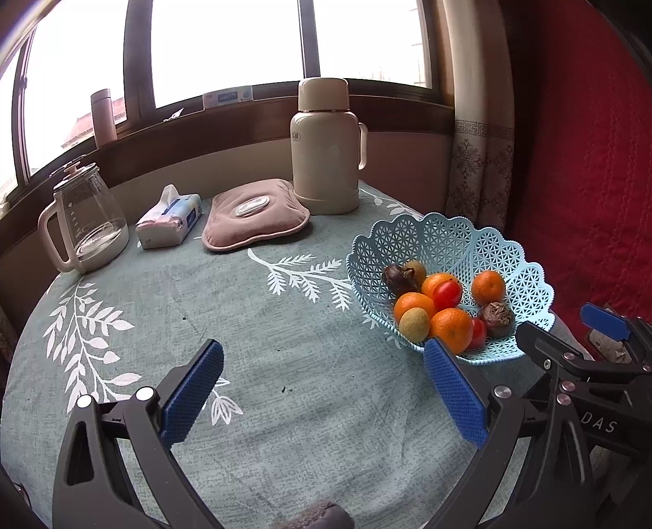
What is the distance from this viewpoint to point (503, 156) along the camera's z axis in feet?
2.240

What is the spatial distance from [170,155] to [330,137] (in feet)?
1.357

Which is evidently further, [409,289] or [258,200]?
[258,200]

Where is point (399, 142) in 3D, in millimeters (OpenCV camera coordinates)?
(252, -417, 726)

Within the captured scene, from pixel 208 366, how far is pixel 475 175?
3.168ft

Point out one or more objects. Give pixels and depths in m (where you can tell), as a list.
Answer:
- pink hot-water pouch [255, 217]
- light blue lattice basket [448, 240]: 0.295 m
- cream thermos [326, 146]: 0.380 m
- tissue pack [169, 219]: 0.362 m
- glass kettle [84, 219]

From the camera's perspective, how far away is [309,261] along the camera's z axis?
321mm

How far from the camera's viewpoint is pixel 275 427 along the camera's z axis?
156 millimetres

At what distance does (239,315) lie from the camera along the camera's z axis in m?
0.251

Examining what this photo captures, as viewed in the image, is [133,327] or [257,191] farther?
[257,191]

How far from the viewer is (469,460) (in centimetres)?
11.5

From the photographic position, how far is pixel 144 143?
1.449 ft

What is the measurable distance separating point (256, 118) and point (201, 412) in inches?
24.55

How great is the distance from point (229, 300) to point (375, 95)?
0.825 meters

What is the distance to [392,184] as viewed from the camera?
0.799m

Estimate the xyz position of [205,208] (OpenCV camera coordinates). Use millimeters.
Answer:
(-264, -134, 506)

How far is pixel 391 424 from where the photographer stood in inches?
6.05

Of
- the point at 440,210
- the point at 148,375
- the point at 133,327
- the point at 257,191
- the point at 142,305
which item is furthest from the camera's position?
the point at 440,210
